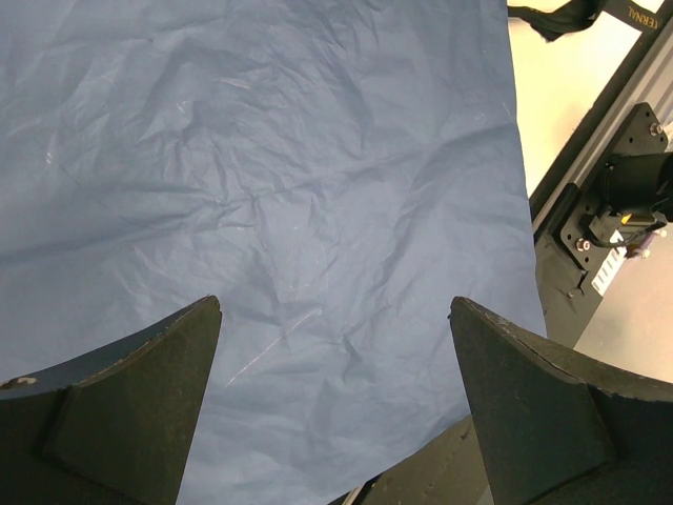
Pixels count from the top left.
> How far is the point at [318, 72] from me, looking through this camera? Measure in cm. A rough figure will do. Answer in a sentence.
The depth of the point at [318, 72] is 32 cm.
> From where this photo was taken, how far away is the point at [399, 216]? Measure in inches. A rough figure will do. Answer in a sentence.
The depth of the point at [399, 216] is 14 in.
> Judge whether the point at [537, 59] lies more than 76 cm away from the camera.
No.
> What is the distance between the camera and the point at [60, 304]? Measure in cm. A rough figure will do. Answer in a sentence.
The depth of the point at [60, 304] is 27 cm.
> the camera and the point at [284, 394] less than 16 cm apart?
No.
